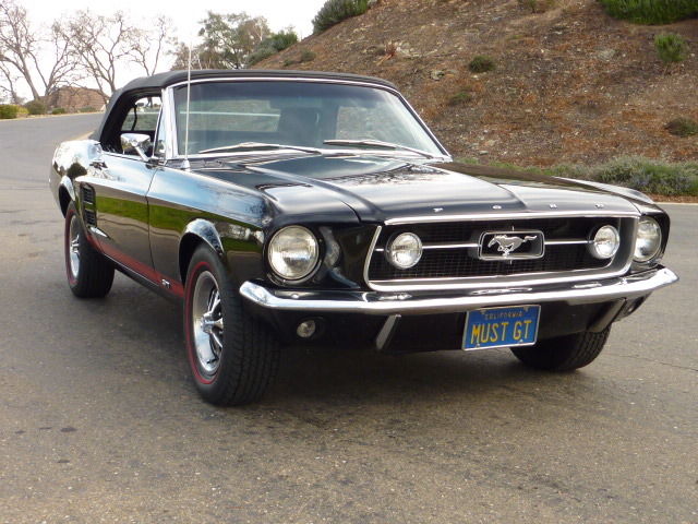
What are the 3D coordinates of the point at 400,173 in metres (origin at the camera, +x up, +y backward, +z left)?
(0.42, -4.42, -0.24)

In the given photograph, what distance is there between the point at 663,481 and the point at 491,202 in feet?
4.16

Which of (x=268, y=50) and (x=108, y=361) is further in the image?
(x=268, y=50)

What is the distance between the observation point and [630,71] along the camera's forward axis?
25312 millimetres

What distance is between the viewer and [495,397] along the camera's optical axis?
14.4 feet

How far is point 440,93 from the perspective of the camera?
27.0 metres

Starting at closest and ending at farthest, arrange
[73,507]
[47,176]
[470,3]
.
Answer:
1. [73,507]
2. [47,176]
3. [470,3]

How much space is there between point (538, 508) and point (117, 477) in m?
1.48

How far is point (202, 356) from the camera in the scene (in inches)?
171

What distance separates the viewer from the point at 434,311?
12.1 feet

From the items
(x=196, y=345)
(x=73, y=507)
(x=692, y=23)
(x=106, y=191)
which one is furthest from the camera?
(x=692, y=23)

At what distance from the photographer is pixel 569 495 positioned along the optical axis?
3.23m

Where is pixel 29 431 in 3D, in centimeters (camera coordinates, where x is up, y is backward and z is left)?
(-69, -384, 131)

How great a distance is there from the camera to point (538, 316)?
3953 mm

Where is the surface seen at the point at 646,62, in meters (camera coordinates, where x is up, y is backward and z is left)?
(5.41, -25.53, -8.08)

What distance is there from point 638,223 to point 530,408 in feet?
3.28

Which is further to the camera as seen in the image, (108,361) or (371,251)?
(108,361)

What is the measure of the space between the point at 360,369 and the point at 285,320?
1.24 metres

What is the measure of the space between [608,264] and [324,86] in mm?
2042

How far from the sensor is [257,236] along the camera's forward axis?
12.0ft

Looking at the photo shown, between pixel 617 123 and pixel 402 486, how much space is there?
20.9 m

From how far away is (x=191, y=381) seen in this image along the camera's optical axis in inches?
181

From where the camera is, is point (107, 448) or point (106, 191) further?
point (106, 191)
